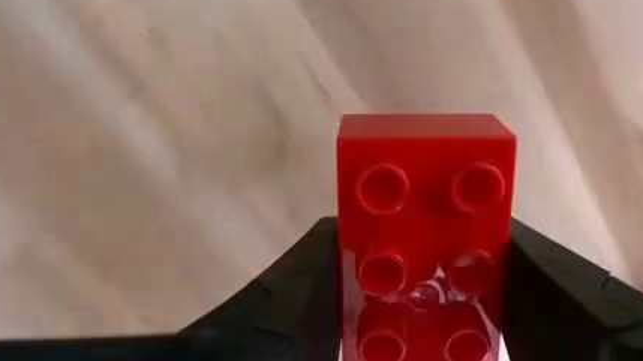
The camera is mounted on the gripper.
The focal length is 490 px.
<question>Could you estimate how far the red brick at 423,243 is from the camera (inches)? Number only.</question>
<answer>3.3</answer>
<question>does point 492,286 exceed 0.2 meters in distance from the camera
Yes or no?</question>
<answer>no</answer>
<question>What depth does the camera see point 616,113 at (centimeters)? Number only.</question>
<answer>13.4</answer>
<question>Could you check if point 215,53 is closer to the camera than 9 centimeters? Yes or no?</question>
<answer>no</answer>
